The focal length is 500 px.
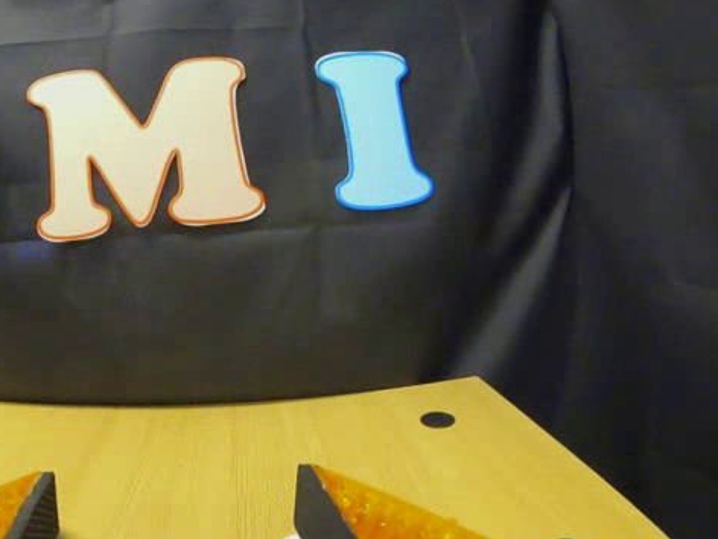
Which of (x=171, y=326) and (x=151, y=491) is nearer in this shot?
(x=151, y=491)

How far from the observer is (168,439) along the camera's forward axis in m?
0.656

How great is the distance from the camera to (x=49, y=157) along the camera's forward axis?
24.82 inches

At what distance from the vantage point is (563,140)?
921 millimetres

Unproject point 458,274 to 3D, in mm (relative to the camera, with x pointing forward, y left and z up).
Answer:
(887, -187, -11)

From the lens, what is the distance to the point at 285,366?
2.668 ft

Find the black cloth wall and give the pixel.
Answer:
[662, 203]

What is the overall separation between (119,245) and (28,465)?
1.368 ft

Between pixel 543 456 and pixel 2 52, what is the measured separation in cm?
111.5

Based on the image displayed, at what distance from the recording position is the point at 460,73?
0.848 m

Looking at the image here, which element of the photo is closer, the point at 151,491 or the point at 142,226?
the point at 151,491

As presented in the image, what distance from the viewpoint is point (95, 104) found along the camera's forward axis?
64.8cm

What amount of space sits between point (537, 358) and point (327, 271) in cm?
52.3

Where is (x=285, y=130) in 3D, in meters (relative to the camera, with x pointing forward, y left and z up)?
(0.760, 0.109, 0.257)

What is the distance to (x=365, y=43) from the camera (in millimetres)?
794

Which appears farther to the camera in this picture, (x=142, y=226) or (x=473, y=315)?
(x=473, y=315)

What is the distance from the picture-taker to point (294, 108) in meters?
0.763

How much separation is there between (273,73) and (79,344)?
61.6 cm

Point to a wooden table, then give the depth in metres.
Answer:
(175,462), 0.598 metres
